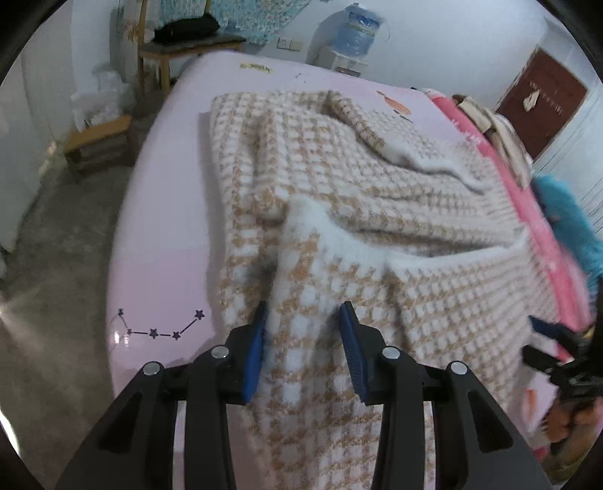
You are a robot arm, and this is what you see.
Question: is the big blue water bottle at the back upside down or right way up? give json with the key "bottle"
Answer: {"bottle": "upside down"}

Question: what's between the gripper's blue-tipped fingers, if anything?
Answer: a bit of the tan and white knitted fabric is between the fingers.

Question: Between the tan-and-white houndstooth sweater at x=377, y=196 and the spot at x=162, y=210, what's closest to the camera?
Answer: Depth-wise, of the tan-and-white houndstooth sweater at x=377, y=196 and the spot at x=162, y=210, the nearer is the spot at x=162, y=210.

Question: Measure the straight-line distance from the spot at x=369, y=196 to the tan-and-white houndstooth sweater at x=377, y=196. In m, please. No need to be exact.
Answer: As the crow flies, the spot at x=369, y=196 to the tan-and-white houndstooth sweater at x=377, y=196 is 0.01 m.

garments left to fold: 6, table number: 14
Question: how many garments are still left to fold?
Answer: 6 garments

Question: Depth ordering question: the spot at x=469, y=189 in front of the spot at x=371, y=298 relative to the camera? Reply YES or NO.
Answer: NO

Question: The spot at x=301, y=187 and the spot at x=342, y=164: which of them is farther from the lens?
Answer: Of the pair the spot at x=301, y=187 and the spot at x=342, y=164, the one farther out is the spot at x=342, y=164.

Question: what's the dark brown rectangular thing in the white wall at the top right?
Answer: it looks like a door.

